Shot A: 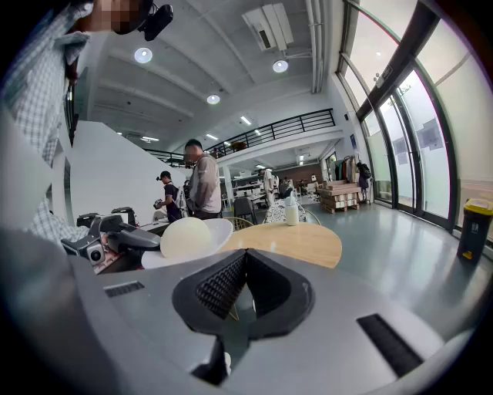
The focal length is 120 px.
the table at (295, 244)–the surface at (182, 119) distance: 6.32 metres
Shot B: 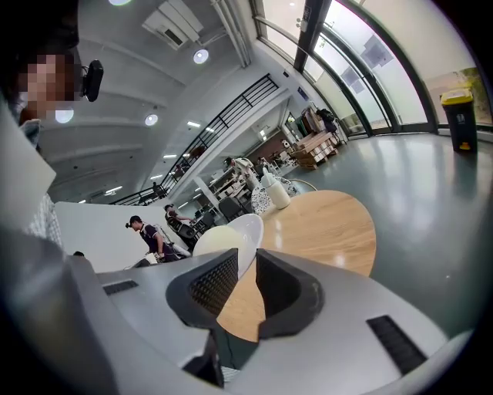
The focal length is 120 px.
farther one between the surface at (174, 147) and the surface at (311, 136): the surface at (174, 147)
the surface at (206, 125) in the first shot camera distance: 4.94 metres
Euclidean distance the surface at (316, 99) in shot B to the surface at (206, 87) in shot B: 4.06 metres
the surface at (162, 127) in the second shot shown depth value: 3.81 metres
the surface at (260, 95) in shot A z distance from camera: 4.11 metres
